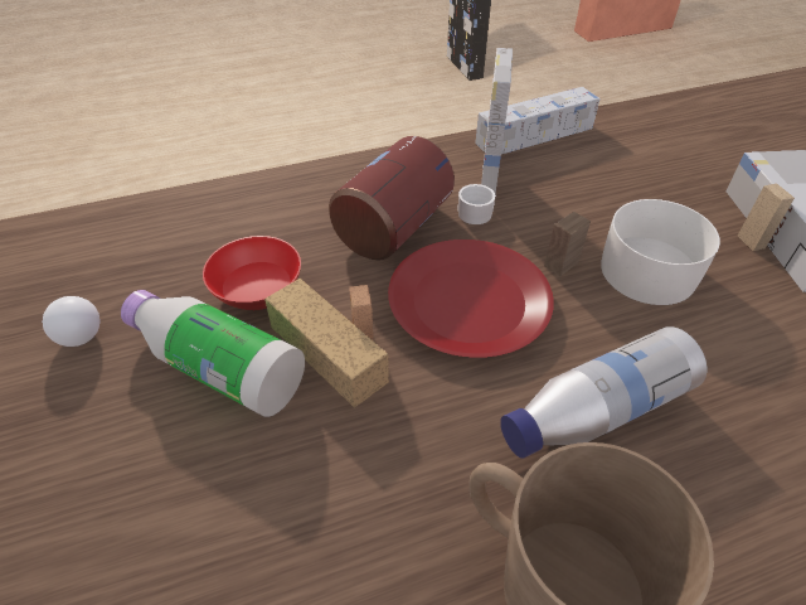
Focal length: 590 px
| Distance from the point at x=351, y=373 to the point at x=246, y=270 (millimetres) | 174 millimeters |
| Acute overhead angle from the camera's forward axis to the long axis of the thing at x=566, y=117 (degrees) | 64 degrees |
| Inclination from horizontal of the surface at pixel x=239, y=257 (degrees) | 57 degrees |
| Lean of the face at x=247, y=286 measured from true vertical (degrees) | 90 degrees |
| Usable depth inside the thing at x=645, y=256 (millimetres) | 43 millimeters |
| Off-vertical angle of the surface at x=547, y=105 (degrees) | 88 degrees |
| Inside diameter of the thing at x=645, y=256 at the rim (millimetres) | 85 millimeters |
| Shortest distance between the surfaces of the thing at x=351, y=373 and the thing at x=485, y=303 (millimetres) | 38 millimeters |
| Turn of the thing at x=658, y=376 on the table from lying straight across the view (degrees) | 27 degrees |
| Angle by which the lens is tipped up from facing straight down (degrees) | 44 degrees |
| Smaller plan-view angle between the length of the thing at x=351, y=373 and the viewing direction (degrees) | 43 degrees |
